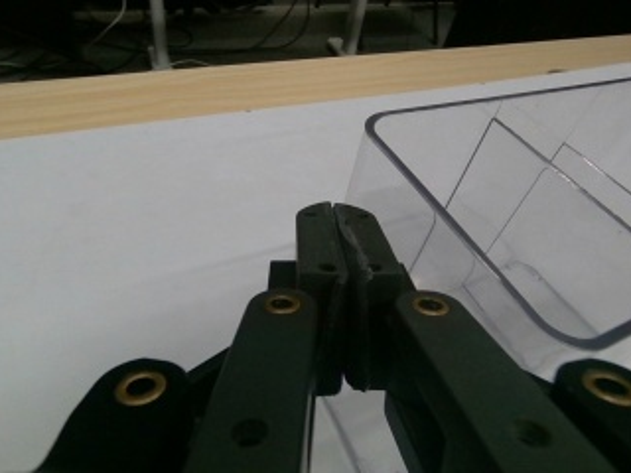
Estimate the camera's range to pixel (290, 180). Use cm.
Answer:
Around 23.4 cm.
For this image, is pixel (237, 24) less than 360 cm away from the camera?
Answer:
Yes
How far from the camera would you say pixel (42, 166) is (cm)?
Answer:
Close to 21.3 cm.
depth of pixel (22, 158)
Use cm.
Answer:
About 21.4 cm from the camera.
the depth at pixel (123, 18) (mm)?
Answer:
Approximately 1597 mm.
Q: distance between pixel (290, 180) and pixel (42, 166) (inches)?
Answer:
Around 5.0 in.
